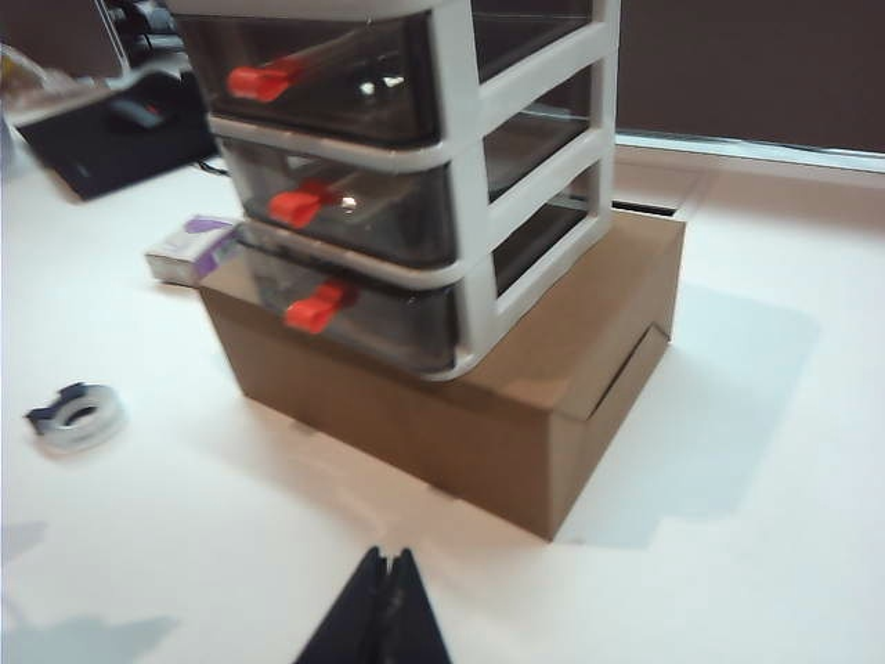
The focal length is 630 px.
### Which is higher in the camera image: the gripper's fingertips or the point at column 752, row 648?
the gripper's fingertips

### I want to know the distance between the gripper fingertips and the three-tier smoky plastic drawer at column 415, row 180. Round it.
6 in

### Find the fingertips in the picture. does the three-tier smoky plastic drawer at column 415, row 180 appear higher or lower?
higher

